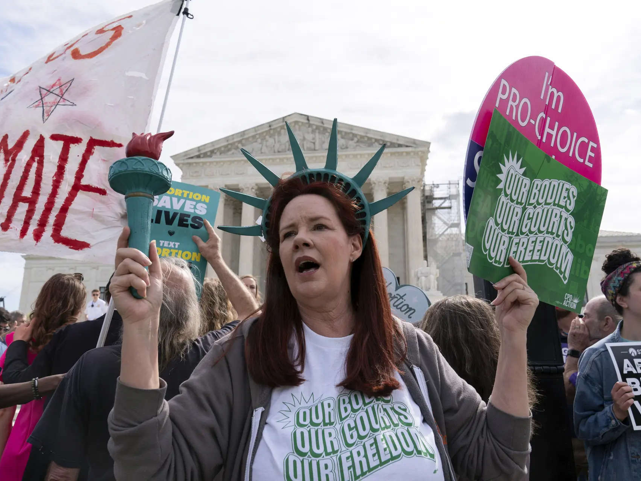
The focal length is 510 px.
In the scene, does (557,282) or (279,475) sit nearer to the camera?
(279,475)

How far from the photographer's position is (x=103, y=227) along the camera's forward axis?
3.33 meters

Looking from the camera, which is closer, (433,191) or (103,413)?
(103,413)

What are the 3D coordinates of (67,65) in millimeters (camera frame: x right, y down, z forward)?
(-1961, -1349, 3904)

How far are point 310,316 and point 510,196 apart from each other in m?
1.03

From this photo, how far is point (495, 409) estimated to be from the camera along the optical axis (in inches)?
65.5

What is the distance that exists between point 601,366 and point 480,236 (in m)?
1.97

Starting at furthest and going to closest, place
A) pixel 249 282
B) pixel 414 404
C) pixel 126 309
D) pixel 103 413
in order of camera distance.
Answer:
pixel 249 282 → pixel 103 413 → pixel 414 404 → pixel 126 309

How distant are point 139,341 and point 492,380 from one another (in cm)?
191

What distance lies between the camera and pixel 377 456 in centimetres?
143

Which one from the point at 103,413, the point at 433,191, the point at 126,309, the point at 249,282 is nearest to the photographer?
the point at 126,309

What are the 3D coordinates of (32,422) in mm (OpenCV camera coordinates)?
(-1991, 1260, 3486)

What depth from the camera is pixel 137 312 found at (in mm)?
1295

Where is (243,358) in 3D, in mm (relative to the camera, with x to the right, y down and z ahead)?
(-245, 377, 1627)

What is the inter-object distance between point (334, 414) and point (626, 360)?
8.22 feet

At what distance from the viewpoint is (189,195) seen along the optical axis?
3861 mm

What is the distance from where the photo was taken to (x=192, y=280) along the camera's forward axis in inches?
101

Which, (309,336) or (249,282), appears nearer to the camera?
(309,336)

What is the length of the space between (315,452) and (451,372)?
0.63 m

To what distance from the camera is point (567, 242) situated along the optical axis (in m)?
2.48

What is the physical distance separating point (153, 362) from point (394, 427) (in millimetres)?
712

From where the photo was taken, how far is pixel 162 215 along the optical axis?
143 inches

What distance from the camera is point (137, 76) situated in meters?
3.73
